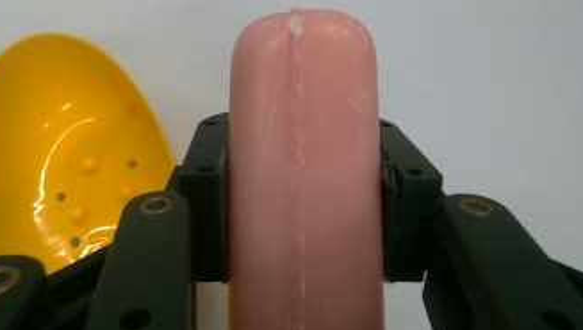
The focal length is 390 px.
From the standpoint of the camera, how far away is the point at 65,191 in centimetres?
15.5

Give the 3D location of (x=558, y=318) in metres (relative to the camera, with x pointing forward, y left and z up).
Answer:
(0.052, -0.034, -0.020)

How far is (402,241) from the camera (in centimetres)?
7.8

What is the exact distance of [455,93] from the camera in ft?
0.714

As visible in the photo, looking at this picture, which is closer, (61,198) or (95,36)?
(61,198)

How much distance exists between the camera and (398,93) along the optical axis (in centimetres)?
21.4

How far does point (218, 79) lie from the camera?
20.4 centimetres

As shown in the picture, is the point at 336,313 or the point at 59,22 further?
the point at 59,22

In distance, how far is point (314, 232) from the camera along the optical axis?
0.071 metres

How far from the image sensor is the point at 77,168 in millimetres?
157

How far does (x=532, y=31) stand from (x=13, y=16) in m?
0.299

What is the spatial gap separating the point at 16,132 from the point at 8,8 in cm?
10.8

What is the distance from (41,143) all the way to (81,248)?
46mm

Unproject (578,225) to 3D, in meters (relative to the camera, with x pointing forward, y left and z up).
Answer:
(0.203, -0.144, -0.030)

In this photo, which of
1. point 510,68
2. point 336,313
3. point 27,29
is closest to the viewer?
point 336,313

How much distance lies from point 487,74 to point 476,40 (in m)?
0.022

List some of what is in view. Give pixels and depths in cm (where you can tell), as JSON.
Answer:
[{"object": "yellow bowl", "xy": [54, 163], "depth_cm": 15.4}, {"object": "pink sausage", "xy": [302, 191]}]

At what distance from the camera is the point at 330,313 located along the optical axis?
0.071 meters
